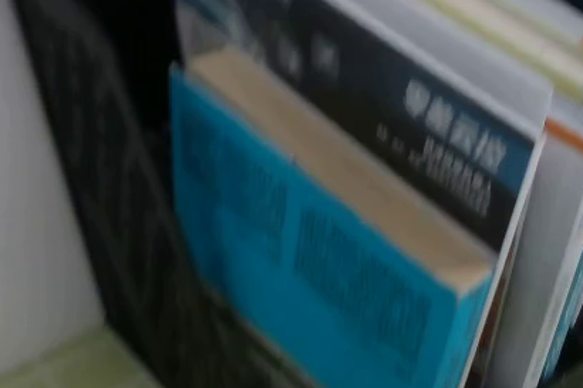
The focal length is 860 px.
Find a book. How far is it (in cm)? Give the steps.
Pixel: (319, 245)
Opposite edges: (172, 99), (460, 380)
Apparent size = sqrt((460 - 172)^2 + (380 - 99)^2) = 402 px
Real size ≈ 18.2 cm
Depth = focal length * real size / apparent size = 860 * 18.2 / 402 = 38.9 cm
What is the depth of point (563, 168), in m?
0.329
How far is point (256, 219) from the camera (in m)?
0.387
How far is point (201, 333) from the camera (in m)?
0.459
